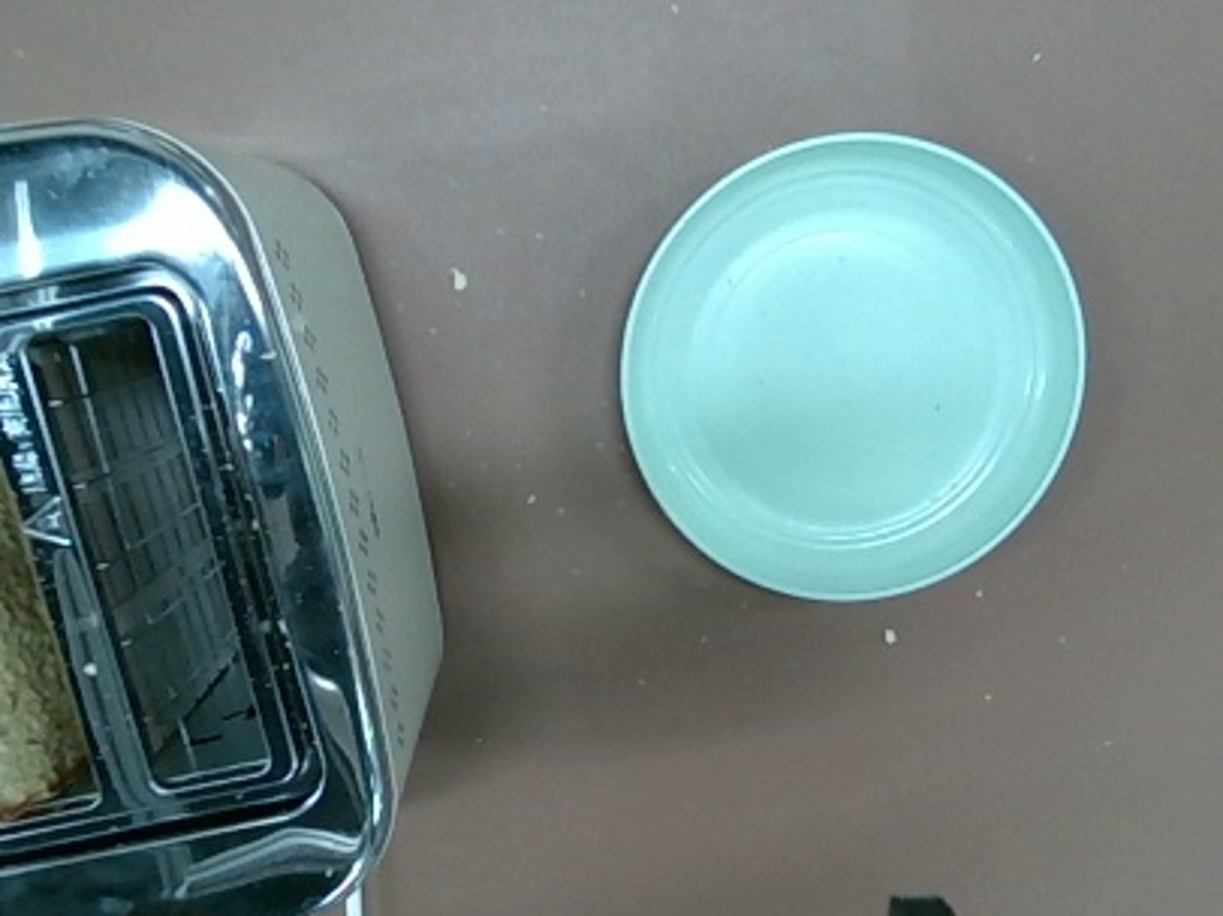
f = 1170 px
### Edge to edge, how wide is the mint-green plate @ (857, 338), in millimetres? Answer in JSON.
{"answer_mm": 199}

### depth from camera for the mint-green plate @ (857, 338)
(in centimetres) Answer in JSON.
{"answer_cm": 51.0}

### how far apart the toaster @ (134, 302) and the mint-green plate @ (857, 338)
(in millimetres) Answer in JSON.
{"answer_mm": 305}

